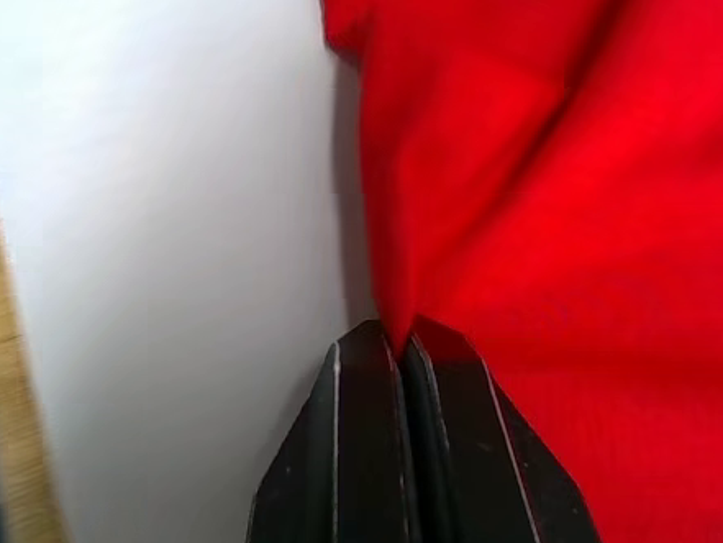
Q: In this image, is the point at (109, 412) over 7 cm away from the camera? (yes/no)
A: Yes
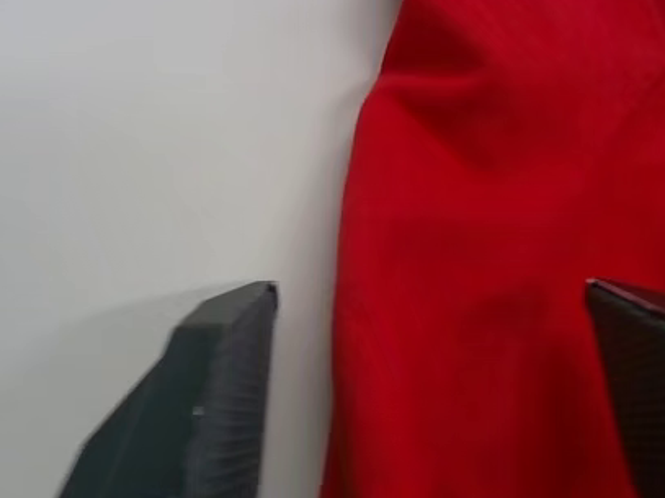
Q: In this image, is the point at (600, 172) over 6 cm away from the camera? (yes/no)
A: Yes
